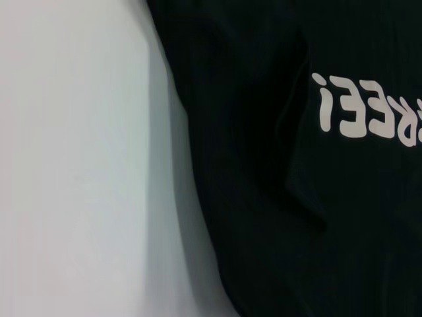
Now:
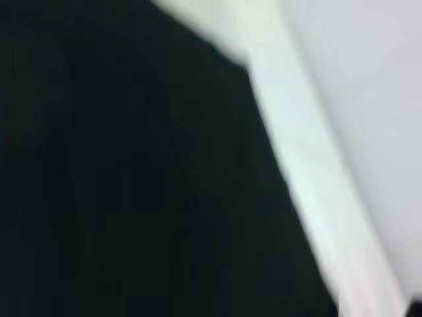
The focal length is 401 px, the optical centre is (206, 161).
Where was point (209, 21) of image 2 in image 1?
out of view
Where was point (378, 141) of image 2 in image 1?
out of view
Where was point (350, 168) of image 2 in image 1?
out of view
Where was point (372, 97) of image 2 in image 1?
out of view
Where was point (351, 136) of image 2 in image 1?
out of view
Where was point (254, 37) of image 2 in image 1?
out of view
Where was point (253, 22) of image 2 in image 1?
out of view
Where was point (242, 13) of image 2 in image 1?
out of view
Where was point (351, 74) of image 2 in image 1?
out of view
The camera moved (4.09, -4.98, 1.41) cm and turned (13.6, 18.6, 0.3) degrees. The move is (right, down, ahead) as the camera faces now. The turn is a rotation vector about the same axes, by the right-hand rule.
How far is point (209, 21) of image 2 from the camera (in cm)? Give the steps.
Match in image 1: out of view, so can't triangulate
Estimated depth: about 69.6 cm
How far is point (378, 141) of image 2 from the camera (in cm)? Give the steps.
Match in image 1: out of view, so can't triangulate
Estimated depth: about 96.0 cm
